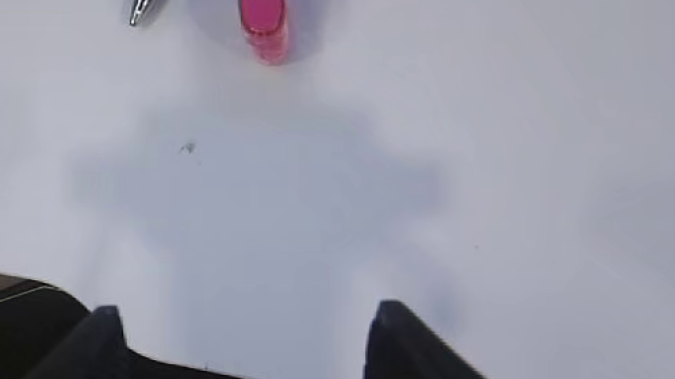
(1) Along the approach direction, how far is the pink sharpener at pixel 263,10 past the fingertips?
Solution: Approximately 175 mm
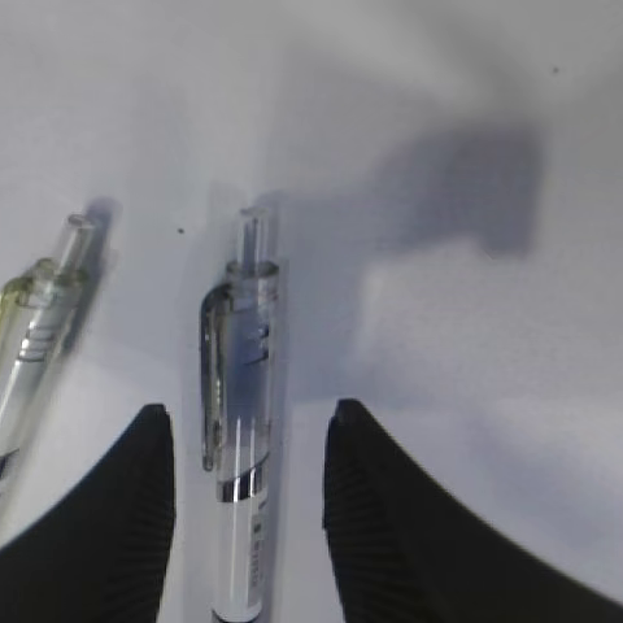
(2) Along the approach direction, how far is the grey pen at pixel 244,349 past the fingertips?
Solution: Approximately 12 mm
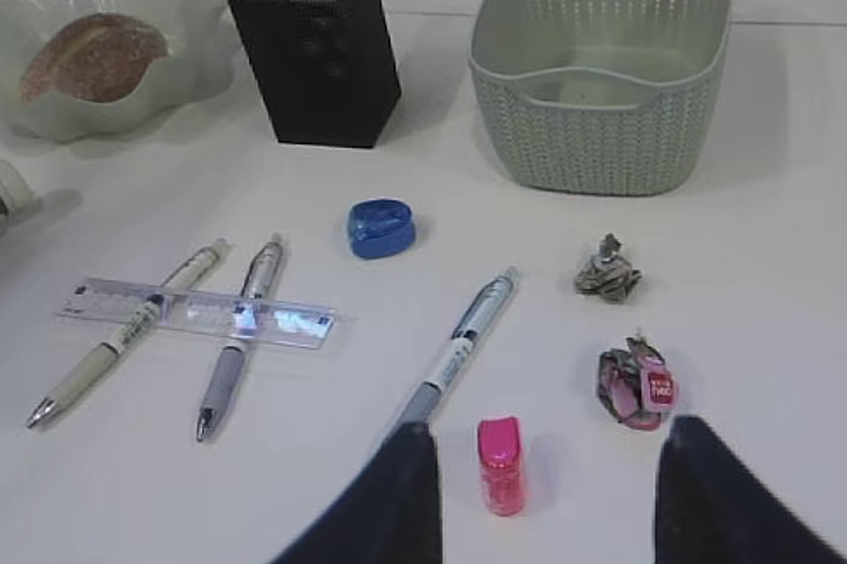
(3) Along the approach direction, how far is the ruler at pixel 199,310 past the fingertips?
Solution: Approximately 336 mm
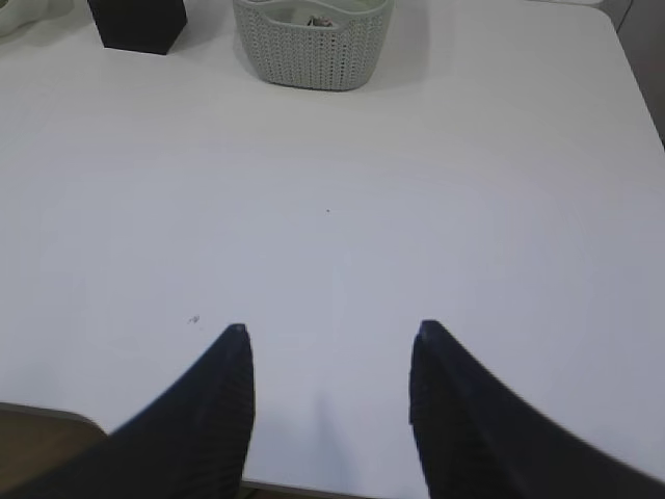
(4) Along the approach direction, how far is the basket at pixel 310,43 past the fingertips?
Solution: Approximately 404 mm
